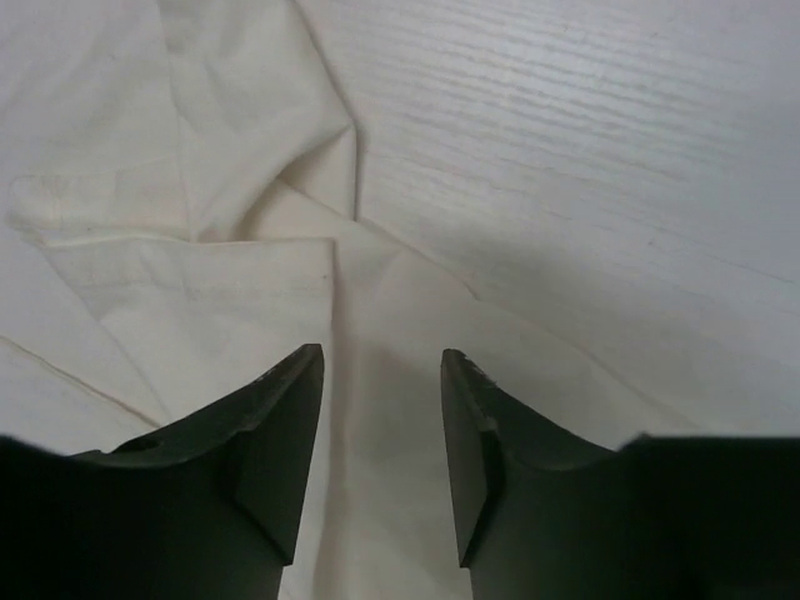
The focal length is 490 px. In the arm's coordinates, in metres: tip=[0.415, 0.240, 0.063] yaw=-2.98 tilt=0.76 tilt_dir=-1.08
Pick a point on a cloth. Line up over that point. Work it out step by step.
Cloth: at (179, 131)
Where the gripper would land: (419, 330)
Offset right in the image ~ -0.104 m
Offset up in the image ~ 0.079 m
Image right, in the arm's axes = (cos(yaw), sin(yaw)) = (cos(-2.98), sin(-2.98)) = (-0.987, -0.161)
Image up, in the arm's axes = (-sin(yaw), cos(yaw)) = (0.161, -0.987)
Move = offset right * image right + offset up * image up = -0.104 * (-0.987, -0.161) + 0.079 * (0.161, -0.987) = (0.115, -0.061) m
Goal = tip + move = (0.415, 0.240) + (0.115, -0.061) = (0.530, 0.179) m
Distance to move = sqrt(0.115**2 + (-0.061)**2) = 0.130 m
Lined up already (within 0.02 m)? 0.130 >= 0.02, so no
